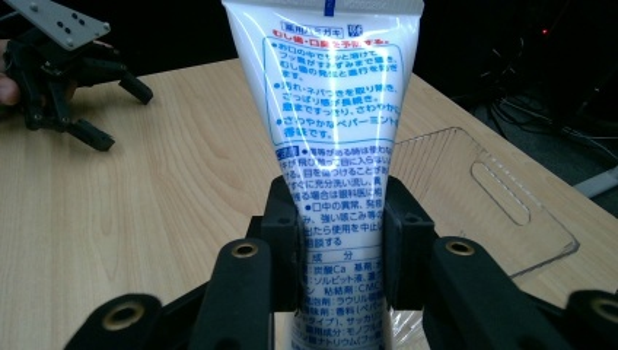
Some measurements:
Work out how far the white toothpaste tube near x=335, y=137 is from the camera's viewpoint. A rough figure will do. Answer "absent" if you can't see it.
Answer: approx. 8 centimetres
